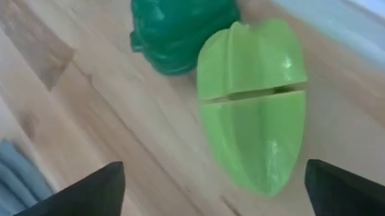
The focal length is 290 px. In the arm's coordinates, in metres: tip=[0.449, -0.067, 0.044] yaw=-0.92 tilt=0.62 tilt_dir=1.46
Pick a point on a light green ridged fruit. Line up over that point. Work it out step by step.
Light green ridged fruit: pixel (254, 114)
Going straight down, the gripper lands at: (233, 165)
Offset right in the image ≈ 0.009 m
Offset up in the image ≈ 0.021 m
Image right, in the arm's axes = (cos(yaw), sin(yaw)) = (cos(-0.92), sin(-0.92)) = (0.606, -0.796)
Image up, in the arm's axes = (-sin(yaw), cos(yaw)) = (0.796, 0.606)
Move = offset right * image right + offset up * image up = 0.009 * (0.606, -0.796) + 0.021 * (0.796, 0.606) = (0.022, 0.006) m
New position = tip + move = (0.449, -0.067) + (0.022, 0.006) = (0.471, -0.061) m
Distance to move = sqrt(0.022^2 + 0.006^2) = 0.023 m
Lined up already (within 0.02 m)? 0.023 >= 0.02, so no
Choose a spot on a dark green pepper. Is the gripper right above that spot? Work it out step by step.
Dark green pepper: pixel (183, 19)
Going straight down, the gripper lands at: (233, 165)
Offset right in the image ≈ -0.023 m
Offset up in the image ≈ 0.067 m
Image right, in the arm's axes = (cos(yaw), sin(yaw)) = (cos(-0.92), sin(-0.92)) = (0.606, -0.796)
Image up, in the arm's axes = (-sin(yaw), cos(yaw)) = (0.796, 0.606)
Move = offset right * image right + offset up * image up = -0.023 * (0.606, -0.796) + 0.067 * (0.796, 0.606) = (0.039, 0.059) m
New position = tip + move = (0.449, -0.067) + (0.039, 0.059) = (0.488, -0.008) m
Distance to move = sqrt(0.039^2 + 0.059^2) = 0.071 m
Lined up (within 0.02 m)? 0.071 >= 0.02, so no
